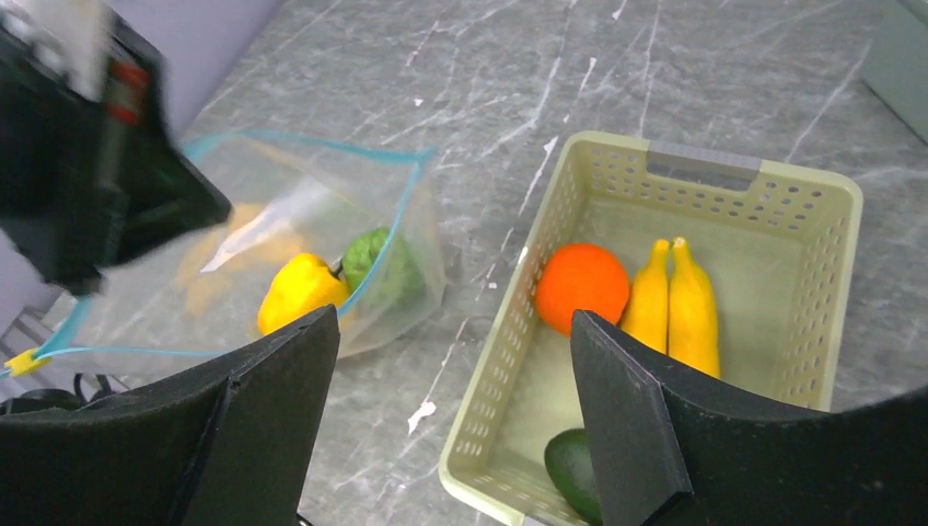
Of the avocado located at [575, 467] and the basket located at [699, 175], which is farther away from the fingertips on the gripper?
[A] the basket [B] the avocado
[A]
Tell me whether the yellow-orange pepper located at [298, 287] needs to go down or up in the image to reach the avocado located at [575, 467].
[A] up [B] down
[B]
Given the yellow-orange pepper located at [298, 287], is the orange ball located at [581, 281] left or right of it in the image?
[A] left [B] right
[B]
